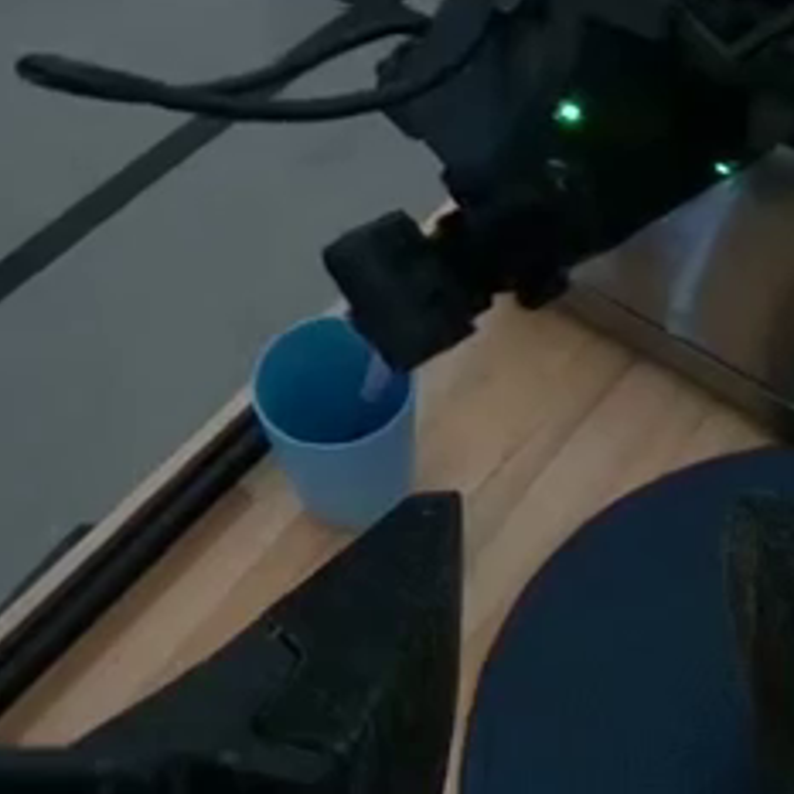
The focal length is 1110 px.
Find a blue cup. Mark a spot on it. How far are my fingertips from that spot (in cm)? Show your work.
Where the fingertips would meet: at (614, 551), depth ≈ 11.0 cm
Blue cup: at (304, 369), depth ≈ 55.2 cm
Forward = object depth - fingertip depth = 55.2 - 11.0 = 44.2 cm
Right of the fingertips ≈ -11.3 cm
Down from the fingertips ≈ -1.3 cm
Total distance = √(forward² + right² + down²) = √(44.2² + (-11.3)² + (-1.3)²) = 45.6 cm
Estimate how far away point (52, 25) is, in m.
2.267
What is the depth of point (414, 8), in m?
2.335
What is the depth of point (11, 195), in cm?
194.0
